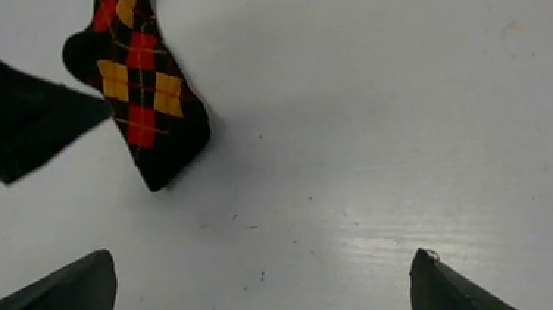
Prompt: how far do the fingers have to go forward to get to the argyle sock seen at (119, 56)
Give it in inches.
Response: 13.7

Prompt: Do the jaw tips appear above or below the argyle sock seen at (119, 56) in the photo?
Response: Below.

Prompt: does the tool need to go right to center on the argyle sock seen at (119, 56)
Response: No.

